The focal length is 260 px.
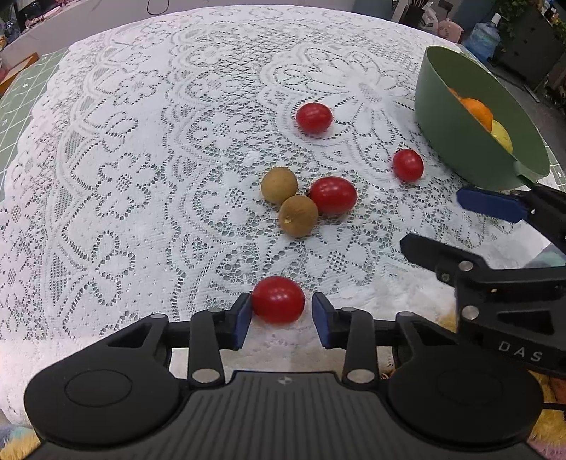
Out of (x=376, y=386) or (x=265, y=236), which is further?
(x=265, y=236)

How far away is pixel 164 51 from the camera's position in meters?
0.269

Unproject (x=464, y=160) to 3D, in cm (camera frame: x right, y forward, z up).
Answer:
(17.7, 20.7, 7.4)

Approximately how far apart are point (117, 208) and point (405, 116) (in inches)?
12.40

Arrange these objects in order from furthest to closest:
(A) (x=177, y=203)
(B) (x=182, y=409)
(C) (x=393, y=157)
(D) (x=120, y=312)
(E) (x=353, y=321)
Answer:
1. (C) (x=393, y=157)
2. (A) (x=177, y=203)
3. (D) (x=120, y=312)
4. (E) (x=353, y=321)
5. (B) (x=182, y=409)

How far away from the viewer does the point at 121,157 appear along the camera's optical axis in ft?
0.661

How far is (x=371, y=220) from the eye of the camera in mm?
205

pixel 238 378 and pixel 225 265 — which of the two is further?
pixel 225 265

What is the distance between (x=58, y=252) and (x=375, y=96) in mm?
365

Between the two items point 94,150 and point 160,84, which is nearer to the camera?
point 94,150

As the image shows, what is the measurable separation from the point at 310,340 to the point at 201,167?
15.6 cm

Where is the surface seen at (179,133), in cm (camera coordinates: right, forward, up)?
(-9.6, 21.5, 9.3)

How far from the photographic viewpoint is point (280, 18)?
0.337 meters

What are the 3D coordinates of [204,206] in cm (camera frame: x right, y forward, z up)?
(-5.9, 19.2, 2.2)

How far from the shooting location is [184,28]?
0.300 meters

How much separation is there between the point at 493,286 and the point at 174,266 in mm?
188

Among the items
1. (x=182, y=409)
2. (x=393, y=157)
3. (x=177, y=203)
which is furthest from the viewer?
(x=393, y=157)

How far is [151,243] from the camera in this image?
17.5cm

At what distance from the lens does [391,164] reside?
9.11 inches

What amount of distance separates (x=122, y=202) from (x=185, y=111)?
0.109m

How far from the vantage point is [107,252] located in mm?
168

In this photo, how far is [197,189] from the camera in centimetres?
19.6

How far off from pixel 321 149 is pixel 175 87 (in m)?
0.175
